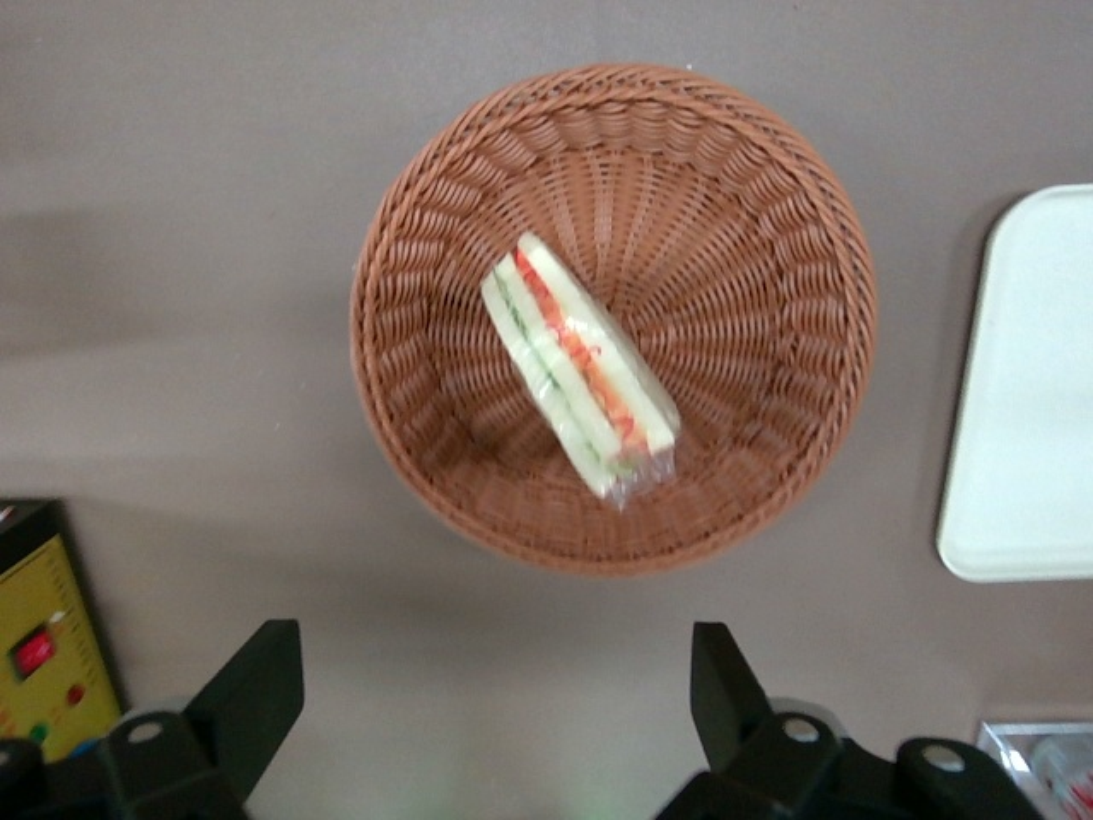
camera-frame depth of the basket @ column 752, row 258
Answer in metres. approx. 0.391 m
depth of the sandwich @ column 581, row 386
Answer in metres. approx. 0.331 m
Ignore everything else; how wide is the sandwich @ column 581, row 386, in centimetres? approx. 5.6 cm
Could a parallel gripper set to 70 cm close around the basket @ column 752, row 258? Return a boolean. true
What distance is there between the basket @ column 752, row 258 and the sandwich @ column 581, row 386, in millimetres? approx. 144 mm
